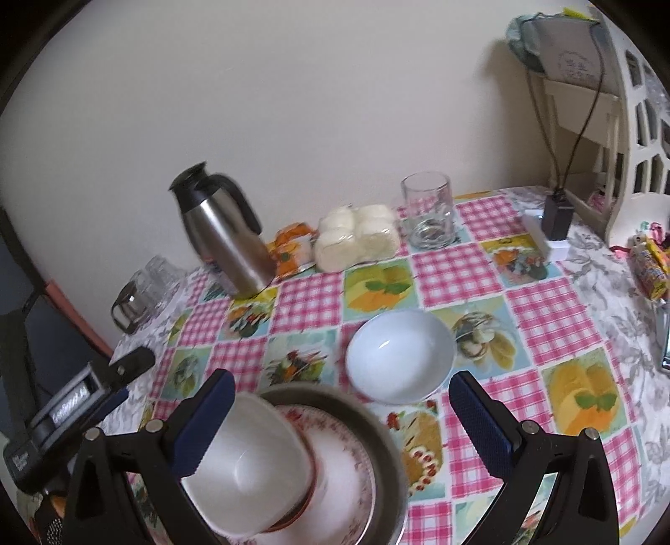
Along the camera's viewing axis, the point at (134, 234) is sixty-one centimetres out.
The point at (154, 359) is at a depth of sixteen centimetres.
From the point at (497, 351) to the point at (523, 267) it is sixteen centimetres.
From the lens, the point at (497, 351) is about twenty-seven centimetres away.
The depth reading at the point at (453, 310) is thirty-three centimetres.
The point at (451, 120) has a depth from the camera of forty-two centimetres.
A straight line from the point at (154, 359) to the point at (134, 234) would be seventy-three centimetres long.
